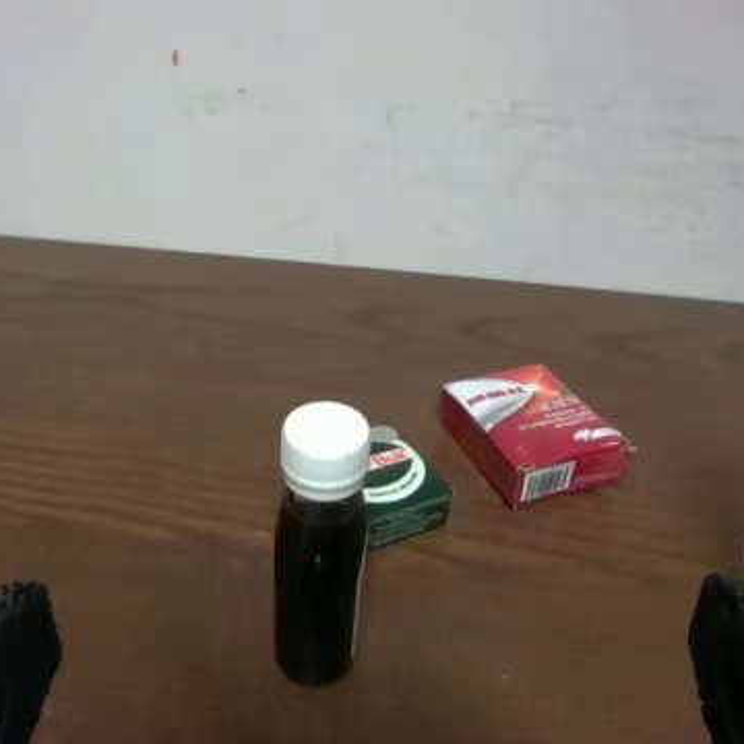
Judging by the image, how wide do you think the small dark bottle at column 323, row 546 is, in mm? Looks like 31 mm.
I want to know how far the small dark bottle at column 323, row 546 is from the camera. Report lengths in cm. I'd say 22.2 cm.
